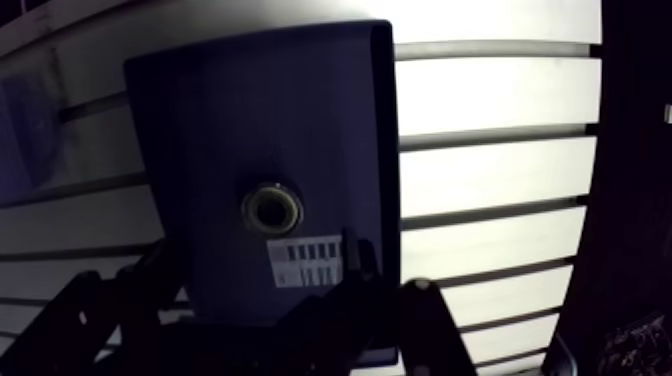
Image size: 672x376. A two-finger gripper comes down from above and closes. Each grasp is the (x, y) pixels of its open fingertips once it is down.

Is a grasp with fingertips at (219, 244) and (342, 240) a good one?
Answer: No

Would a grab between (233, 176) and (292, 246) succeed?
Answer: Yes

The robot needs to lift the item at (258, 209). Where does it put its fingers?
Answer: [[226, 193], [320, 224]]

